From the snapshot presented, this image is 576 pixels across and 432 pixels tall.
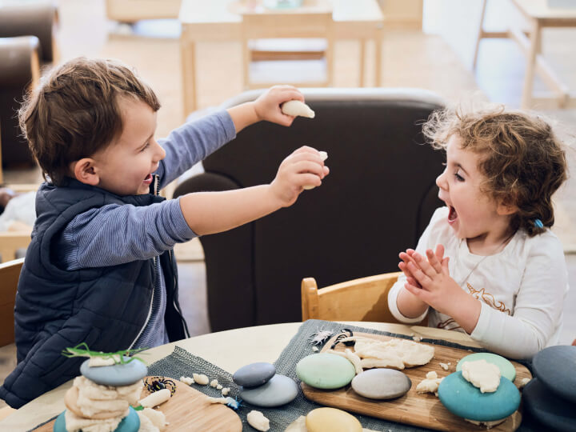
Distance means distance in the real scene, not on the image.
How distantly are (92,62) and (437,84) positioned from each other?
374cm

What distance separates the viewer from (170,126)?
4.08 m

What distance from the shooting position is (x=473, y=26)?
5.73 metres

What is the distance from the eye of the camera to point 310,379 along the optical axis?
1.10 metres

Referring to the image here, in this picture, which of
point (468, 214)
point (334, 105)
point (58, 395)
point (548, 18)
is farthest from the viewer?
point (548, 18)

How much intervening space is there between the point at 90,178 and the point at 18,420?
39 cm

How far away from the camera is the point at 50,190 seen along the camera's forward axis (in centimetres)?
122

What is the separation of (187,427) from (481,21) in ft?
14.0

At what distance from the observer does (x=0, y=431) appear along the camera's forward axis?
3.41ft

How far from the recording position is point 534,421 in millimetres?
1051

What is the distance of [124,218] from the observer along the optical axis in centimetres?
112

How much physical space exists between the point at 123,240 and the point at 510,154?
0.72 m

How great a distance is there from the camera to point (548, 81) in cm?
421

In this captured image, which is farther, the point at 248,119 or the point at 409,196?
the point at 409,196

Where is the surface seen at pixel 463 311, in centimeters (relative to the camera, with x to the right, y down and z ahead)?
(30, 17, 123)

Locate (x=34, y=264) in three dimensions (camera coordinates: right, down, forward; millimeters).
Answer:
(-420, 80, 1178)

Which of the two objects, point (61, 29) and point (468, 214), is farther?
point (61, 29)

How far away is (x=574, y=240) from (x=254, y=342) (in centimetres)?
226

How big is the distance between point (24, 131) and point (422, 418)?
0.82 meters

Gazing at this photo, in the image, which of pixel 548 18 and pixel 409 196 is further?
pixel 548 18

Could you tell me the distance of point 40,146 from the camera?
1164 mm

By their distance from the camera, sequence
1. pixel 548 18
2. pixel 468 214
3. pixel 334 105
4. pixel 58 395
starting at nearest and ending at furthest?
pixel 58 395 → pixel 468 214 → pixel 334 105 → pixel 548 18

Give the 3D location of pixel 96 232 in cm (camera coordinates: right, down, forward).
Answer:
(-31, 3, 113)
